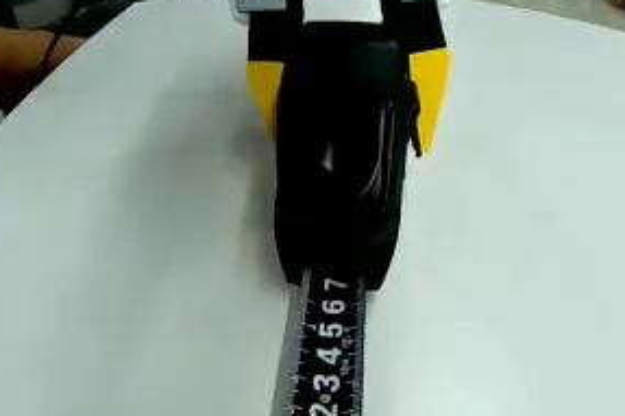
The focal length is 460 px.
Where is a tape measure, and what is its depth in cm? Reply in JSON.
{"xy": [323, 414], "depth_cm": 12.8}
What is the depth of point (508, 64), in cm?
33.9
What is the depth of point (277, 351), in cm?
16.2
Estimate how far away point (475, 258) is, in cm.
19.3
